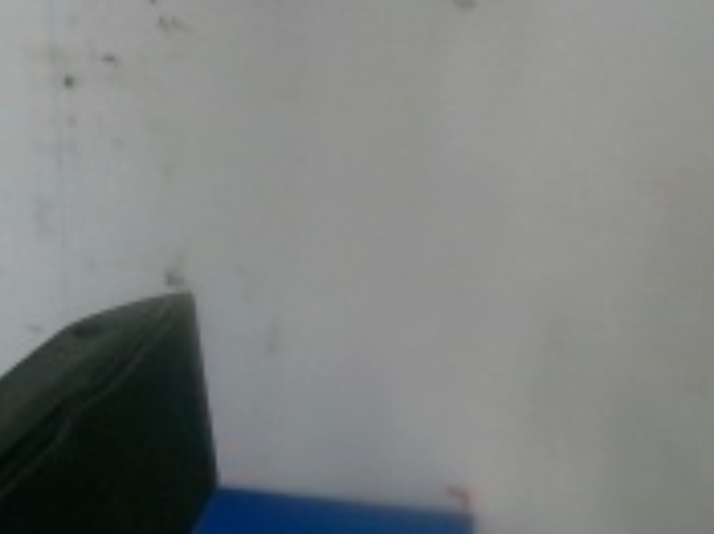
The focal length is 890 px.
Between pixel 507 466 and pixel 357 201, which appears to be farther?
pixel 507 466

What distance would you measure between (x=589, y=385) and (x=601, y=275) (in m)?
0.044

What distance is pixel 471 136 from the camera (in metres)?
0.304

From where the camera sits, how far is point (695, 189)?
0.296 meters

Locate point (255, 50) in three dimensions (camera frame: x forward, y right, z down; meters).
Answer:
(0.308, -0.032, -0.072)

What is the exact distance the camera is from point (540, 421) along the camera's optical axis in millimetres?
333

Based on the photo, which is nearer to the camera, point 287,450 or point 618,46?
point 618,46

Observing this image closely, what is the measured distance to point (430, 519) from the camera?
34.3 cm

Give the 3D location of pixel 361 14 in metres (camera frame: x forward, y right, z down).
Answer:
(0.298, 0.003, -0.084)

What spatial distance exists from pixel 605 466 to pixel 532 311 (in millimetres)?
71

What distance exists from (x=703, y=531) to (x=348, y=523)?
0.141 meters

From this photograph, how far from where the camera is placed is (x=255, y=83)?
31.1 cm

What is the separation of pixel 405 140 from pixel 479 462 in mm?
128

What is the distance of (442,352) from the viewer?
0.330 meters

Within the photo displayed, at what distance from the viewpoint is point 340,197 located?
0.318 meters

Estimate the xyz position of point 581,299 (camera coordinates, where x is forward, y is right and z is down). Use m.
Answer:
(0.315, 0.082, 0.012)

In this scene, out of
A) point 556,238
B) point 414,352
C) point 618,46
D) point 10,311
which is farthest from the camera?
point 10,311

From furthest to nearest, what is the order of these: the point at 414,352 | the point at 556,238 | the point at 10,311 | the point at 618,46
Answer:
the point at 10,311 > the point at 414,352 > the point at 556,238 > the point at 618,46

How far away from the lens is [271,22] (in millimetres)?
304

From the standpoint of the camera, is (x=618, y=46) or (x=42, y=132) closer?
(x=618, y=46)

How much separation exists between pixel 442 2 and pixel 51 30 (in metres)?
0.131

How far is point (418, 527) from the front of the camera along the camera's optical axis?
33.7cm

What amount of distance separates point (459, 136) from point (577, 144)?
0.134ft
